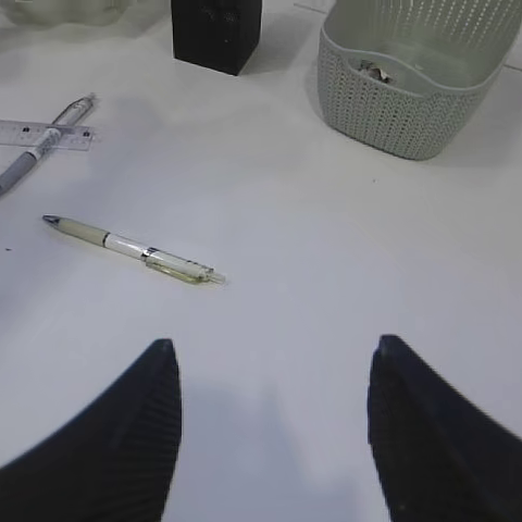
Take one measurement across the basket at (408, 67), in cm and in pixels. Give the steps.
Actual size ≈ 14.8 cm
Edge pixels: (318, 79), (494, 79)
Apparent size = 494 - 318 = 176 px
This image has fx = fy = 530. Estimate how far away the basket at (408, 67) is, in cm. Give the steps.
Distance from the camera = focal length · actual size / apparent size = 530 · 14.8 / 176 = 44.6 cm
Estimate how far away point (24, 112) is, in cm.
49.2
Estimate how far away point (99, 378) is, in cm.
34.6
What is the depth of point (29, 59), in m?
0.54
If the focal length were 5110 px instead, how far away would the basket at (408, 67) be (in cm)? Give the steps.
Distance from the camera = focal length · actual size / apparent size = 5110 · 14.8 / 176 = 429.7 cm
